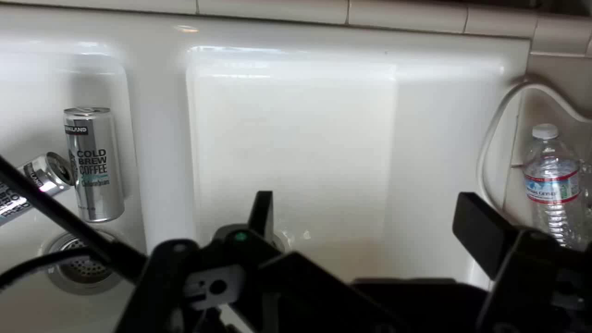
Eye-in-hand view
<question>Give me the range from the camera to the surface at (342, 223). Round it. Reply in plain English.</question>
<answer>Its depth is about 29 inches.</answer>
<question>Compare the depth of the surface at (464, 225) and the surface at (109, 208). Which is farther? Reply in plain English.</question>
<answer>The surface at (109, 208) is deeper.</answer>
<question>What is the distance between the camera and the surface at (129, 32)? Round it. Reply in plain English.</question>
<answer>Roughly 14 inches.</answer>
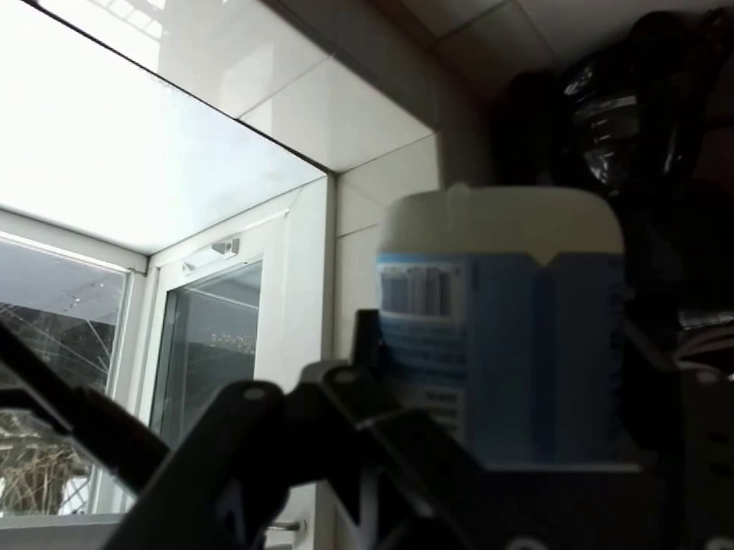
<question>Give me the range from the camera to the bottle @ (498, 306). Round it. Reply in plain English.</question>
<answer>Its depth is about 5 inches.</answer>
<question>Compare the depth of the surface at (63, 124) and the surface at (413, 233). Which is farther? Reply in plain English.</question>
<answer>The surface at (63, 124) is deeper.</answer>
<question>What is the distance between the camera and the surface at (600, 475)? Round it. Reply in plain English.</question>
<answer>Roughly 4 inches.</answer>
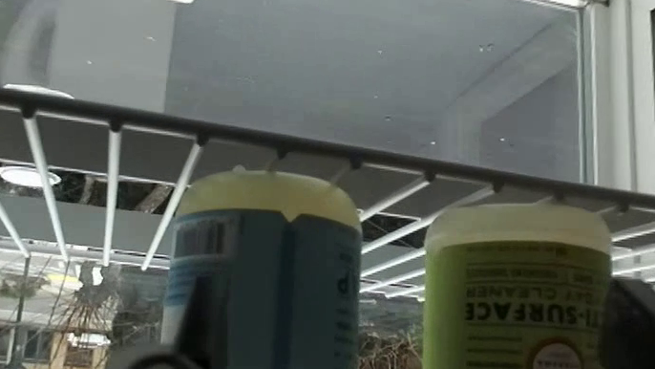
<question>Give me the range from the camera to the blue bottle @ (274, 307). Round it. Reply in plain English.</question>
<answer>Its depth is about 8 inches.</answer>
<question>Compare the depth of the green multi-surface cleaner bottle @ (516, 336) and the surface at (613, 334). Which is farther? Reply in plain English.</question>
<answer>The green multi-surface cleaner bottle @ (516, 336) is deeper.</answer>
<question>What is the distance between the camera and the surface at (538, 287)? Round it. Reply in plain English.</question>
<answer>Roughly 9 inches.</answer>
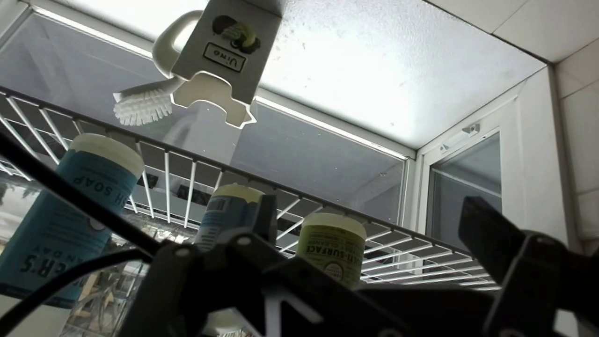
<question>Give me the range from the camera to the green-yellow cleaner bottle @ (332, 243). Round it. Reply in plain English.</question>
<answer>Its depth is about 13 inches.</answer>
<question>Compare the depth of the surface at (355, 266) and the surface at (518, 270). Which is farther? Reply in plain English.</question>
<answer>The surface at (355, 266) is deeper.</answer>
<question>What is the distance between the camera and the surface at (476, 208)? Round it. Reply in plain English.</question>
<answer>Roughly 6 inches.</answer>
